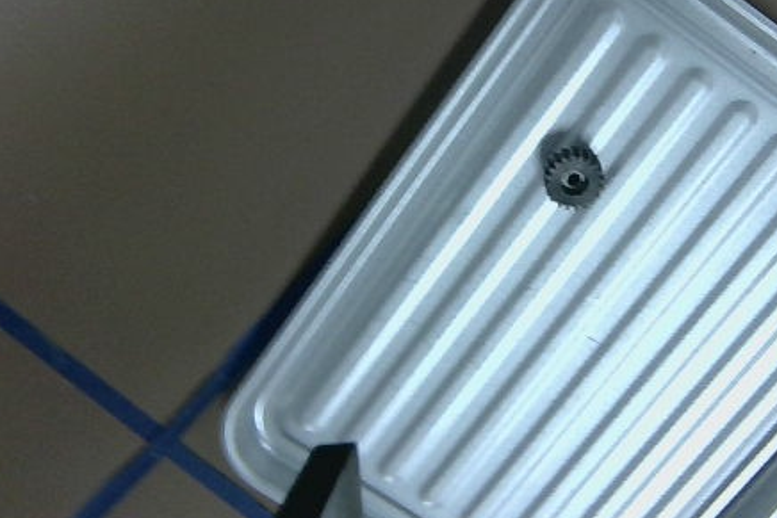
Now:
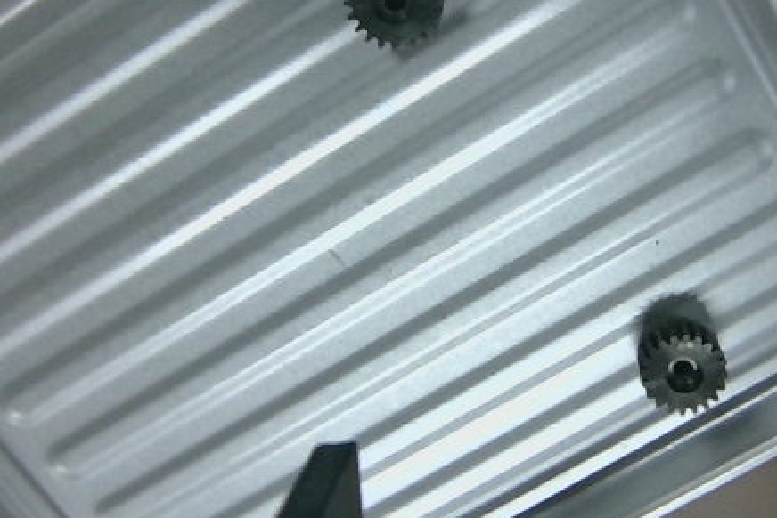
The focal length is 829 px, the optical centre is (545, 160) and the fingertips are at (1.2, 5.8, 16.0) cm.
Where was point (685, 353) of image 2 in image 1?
out of view
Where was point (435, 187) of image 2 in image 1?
[636, 275]
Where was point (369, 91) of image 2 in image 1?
[574, 233]
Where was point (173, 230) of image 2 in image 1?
[487, 358]
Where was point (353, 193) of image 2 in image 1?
[587, 296]
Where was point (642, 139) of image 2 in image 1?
[754, 197]
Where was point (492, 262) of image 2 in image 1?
[688, 307]
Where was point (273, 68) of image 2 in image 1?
[513, 242]
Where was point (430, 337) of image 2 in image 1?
[668, 367]
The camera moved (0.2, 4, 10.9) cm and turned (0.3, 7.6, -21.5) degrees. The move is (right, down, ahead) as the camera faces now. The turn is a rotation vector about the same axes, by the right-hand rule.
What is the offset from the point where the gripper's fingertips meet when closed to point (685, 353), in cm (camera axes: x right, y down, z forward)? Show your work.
Match in image 1: out of view, so can't triangulate
Depth ≈ 20.7 cm
Right of the camera = (x − centre x) × depth ÷ focal length = (685 − 545) × 20.7 ÷ 829 = 3.5 cm
Down from the camera = (y − centre y) × depth ÷ focal length = (353 − 160) × 20.7 ÷ 829 = 4.8 cm
Offset = (right, down, depth) − fingertips = (3.5, 4.8, 20.7) − (1.2, 5.8, 16.0) = (2.3, -1.0, 4.7) cm
If I closed now, would that point be between the fingertips? no
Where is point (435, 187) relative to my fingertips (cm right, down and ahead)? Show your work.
Match in image 1: (636, 275)
Lens distortion: small
Without the rotation = (636, 275) rotated by (-0.3, -7.6, 21.5) degrees = (479, 284)
Disparity in y = 284 − 187 = 97 px
Pixels from centre = 284 − 160 = 124 px
Depth = (focal length × move down − pixels from centre × move ahead) ÷ disparity = (829 × 4 − 124 × 10.9) ÷ 97 = (3316 − 1351.6) ÷ 97 = 1964.4 ÷ 97 = 20.3 cm
Right of the camera = (x − centre x) × depth ÷ focal length = (435 − 545) × 20.3 ÷ 829 = -2.7 cm
Down from the camera = (y − centre y) × depth ÷ focal length = (187 − 160) × 20.3 ÷ 829 = 0.7 cm
Offset = (right, down, depth) − fingertips = (-2.7, 0.7, 20.3) − (1.2, 5.8, 16.0) = (-3.9, -5.1, 4.3) cm
If I closed now, would that point be between the fingertips? no
